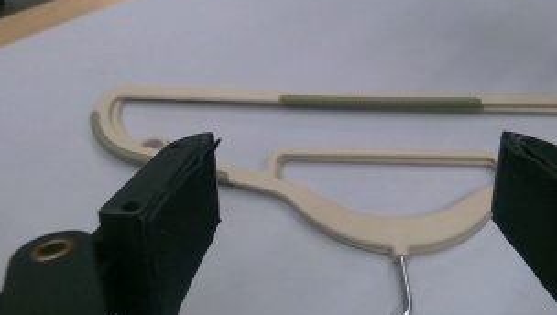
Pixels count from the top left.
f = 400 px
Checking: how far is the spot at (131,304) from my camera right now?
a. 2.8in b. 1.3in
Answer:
a
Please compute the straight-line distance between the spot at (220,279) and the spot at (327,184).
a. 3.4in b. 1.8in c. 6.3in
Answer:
a
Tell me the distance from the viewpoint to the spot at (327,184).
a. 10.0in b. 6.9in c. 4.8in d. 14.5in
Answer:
a
